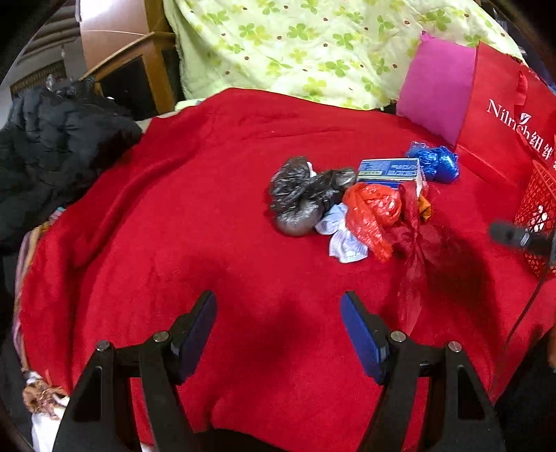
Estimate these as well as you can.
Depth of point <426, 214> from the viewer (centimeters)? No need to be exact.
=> 24
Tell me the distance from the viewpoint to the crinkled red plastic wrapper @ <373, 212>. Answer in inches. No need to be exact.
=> 8
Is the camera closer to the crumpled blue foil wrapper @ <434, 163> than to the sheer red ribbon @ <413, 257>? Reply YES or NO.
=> NO
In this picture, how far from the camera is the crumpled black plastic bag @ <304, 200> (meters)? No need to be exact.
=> 0.25
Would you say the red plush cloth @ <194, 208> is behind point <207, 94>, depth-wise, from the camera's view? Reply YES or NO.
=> NO
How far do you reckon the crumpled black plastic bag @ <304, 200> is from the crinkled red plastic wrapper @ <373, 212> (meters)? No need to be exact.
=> 0.08
